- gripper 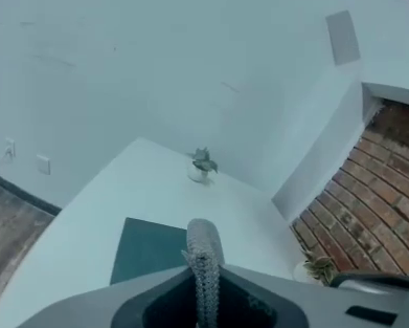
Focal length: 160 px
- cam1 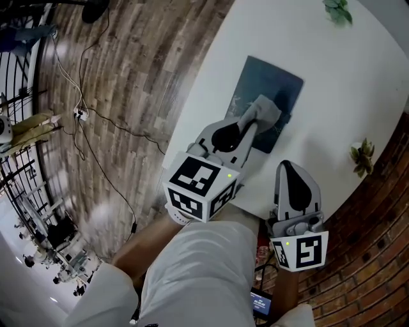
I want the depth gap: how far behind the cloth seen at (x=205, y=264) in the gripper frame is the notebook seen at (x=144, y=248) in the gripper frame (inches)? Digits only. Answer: 4.0
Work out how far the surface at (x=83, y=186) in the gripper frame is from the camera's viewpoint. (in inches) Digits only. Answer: 27.5
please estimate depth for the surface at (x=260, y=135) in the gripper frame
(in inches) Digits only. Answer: 27.1
